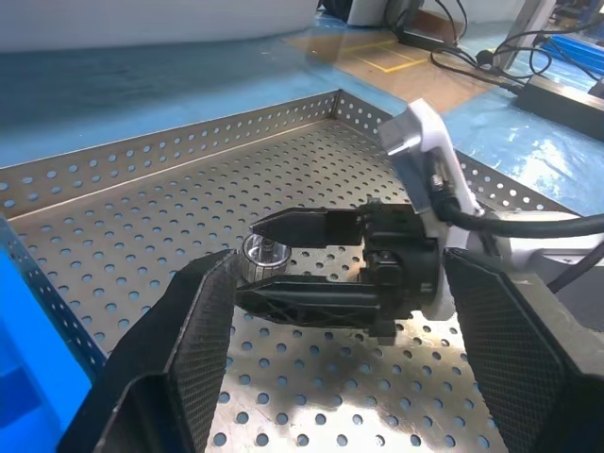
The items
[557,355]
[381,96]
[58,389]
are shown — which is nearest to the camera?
[557,355]

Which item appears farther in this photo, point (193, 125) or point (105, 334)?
point (193, 125)

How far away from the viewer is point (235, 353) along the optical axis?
8.25 inches

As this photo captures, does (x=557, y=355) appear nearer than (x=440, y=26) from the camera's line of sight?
Yes

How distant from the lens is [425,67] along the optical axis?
30.19 inches

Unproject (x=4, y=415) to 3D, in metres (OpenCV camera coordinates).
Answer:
(-0.124, 0.077, 0.152)

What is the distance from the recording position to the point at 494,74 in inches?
32.39

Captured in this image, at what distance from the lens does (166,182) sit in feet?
1.025

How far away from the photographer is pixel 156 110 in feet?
1.295

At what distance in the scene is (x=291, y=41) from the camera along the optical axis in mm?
707

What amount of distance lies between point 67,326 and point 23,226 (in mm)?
108

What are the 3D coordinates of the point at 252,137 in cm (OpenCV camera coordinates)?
(-5.4, -9.6, 39.0)

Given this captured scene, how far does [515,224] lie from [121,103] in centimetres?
39.7

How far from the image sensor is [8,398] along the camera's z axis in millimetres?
148

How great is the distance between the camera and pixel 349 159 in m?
0.411

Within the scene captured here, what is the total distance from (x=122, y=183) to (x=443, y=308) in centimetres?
25.5

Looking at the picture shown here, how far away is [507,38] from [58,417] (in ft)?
3.130

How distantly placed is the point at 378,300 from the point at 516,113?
25.09 inches

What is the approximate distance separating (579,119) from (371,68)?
0.377m

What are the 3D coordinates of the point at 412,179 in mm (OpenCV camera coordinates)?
(50, -23, 172)

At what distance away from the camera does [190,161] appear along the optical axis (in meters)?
0.342

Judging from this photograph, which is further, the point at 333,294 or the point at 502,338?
the point at 333,294

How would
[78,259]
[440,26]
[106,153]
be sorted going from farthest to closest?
[440,26]
[106,153]
[78,259]
